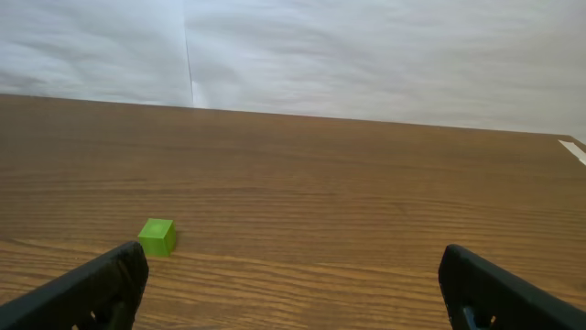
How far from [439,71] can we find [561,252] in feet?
1.199

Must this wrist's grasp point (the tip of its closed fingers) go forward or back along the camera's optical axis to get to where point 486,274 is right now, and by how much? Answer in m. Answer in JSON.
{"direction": "back", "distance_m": 0.023}

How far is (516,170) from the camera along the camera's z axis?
1.629 feet

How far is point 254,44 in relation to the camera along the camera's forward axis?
1.857ft

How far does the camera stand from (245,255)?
1.041 ft

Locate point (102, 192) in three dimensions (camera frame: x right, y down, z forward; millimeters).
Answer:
(-249, 33, 391)

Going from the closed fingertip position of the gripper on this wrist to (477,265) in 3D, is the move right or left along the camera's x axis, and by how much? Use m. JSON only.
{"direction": "right", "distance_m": 0.051}

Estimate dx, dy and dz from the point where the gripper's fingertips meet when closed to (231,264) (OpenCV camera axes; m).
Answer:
(-0.062, 0.068, 0.206)

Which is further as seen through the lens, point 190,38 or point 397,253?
point 190,38

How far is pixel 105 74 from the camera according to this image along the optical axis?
616mm

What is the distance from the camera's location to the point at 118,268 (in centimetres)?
8.3

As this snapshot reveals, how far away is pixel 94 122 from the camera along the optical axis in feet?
1.841

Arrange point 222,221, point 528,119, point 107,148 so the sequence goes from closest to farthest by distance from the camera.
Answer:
point 222,221 → point 107,148 → point 528,119

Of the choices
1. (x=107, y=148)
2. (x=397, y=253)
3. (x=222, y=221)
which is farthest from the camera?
(x=107, y=148)

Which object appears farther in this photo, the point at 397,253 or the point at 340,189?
the point at 340,189

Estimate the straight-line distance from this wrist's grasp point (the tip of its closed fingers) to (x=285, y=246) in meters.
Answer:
0.239

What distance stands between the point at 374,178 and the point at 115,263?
16.18 inches

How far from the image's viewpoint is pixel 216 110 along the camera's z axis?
0.639 m

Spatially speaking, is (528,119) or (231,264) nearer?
(231,264)

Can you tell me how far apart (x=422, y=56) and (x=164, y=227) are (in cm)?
52.8

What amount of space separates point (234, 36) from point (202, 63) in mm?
86

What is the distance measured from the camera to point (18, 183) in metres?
0.398

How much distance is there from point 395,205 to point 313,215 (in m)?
0.115

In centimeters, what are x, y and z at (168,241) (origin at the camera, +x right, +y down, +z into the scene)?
(-12.7, 7.6, 31.0)

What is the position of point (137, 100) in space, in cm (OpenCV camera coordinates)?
(-33.2, -14.6, 64.4)

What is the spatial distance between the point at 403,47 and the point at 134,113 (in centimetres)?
54.1

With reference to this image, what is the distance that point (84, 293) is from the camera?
0.071 meters
